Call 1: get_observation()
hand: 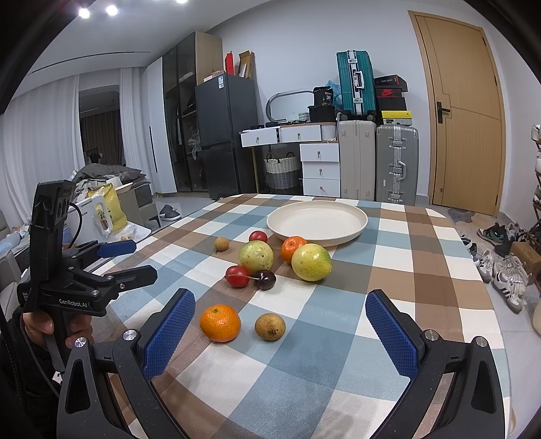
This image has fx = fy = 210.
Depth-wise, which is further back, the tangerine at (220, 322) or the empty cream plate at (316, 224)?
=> The empty cream plate
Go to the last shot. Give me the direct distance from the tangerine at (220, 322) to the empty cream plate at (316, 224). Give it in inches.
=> 11.6 inches
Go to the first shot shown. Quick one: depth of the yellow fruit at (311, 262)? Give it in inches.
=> 9.6 inches
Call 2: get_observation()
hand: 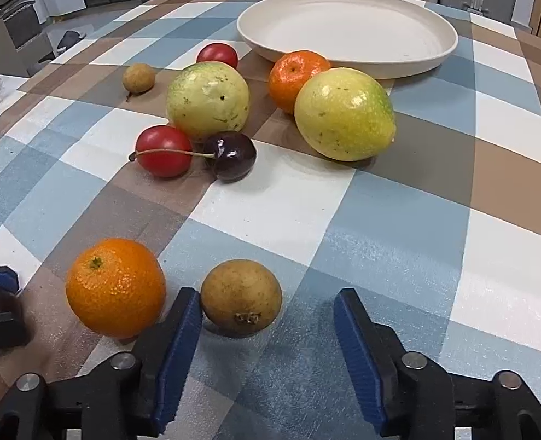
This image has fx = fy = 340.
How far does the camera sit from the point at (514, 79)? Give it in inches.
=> 8.9 inches
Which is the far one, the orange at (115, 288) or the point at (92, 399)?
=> The orange at (115, 288)
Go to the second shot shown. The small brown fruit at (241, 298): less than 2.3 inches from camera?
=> Nope
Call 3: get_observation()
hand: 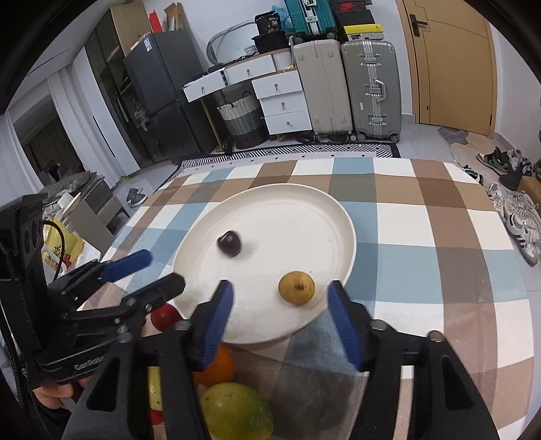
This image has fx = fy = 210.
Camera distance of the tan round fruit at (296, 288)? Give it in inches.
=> 6.4 inches
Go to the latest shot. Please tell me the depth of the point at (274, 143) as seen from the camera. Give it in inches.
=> 62.6 inches
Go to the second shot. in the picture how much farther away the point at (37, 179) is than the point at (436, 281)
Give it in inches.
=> 2.7 inches
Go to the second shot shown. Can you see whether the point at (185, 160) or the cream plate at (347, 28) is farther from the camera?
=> The cream plate at (347, 28)
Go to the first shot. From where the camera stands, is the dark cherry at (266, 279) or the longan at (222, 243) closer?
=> The dark cherry
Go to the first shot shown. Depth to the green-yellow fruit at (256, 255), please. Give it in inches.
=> 10.5 inches
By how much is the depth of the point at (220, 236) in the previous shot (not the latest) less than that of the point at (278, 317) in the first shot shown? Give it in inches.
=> 1.3 inches
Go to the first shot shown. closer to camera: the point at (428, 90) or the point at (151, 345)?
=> The point at (151, 345)
